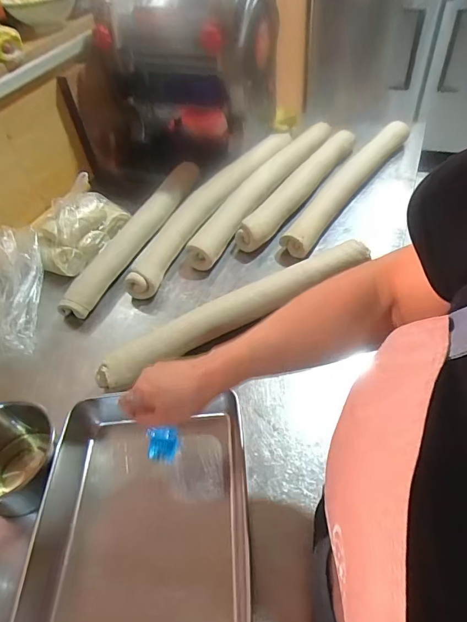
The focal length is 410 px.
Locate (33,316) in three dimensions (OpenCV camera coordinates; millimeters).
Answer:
(-351, 9, 713)

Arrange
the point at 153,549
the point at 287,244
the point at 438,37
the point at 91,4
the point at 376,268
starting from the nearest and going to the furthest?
the point at 376,268 → the point at 153,549 → the point at 287,244 → the point at 91,4 → the point at 438,37

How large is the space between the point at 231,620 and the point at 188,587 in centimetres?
5.7

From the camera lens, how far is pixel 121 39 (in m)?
0.865

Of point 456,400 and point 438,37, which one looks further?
point 438,37

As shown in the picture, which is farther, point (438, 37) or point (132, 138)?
point (438, 37)

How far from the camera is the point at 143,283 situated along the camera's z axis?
2.415ft

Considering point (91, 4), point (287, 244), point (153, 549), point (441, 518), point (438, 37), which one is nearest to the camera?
point (441, 518)

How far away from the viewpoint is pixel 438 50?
2.042 meters

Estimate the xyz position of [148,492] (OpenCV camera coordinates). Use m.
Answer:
(-0.112, 0.239, 0.533)

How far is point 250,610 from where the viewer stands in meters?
0.432

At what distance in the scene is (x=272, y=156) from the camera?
104.7 cm

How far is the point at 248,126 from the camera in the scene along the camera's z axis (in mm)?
950

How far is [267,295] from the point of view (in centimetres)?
69.0

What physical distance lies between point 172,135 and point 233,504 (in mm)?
1040

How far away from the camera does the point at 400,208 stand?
0.961 meters

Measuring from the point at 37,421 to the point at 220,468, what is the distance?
0.859 ft

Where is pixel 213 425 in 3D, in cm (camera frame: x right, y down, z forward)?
(-2.8, 16.1, 57.3)

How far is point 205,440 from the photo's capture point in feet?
1.857

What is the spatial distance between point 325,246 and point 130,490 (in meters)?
0.578

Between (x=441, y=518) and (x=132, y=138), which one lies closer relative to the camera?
(x=441, y=518)

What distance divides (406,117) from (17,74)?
2.123 metres

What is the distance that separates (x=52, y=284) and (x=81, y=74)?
0.493 metres
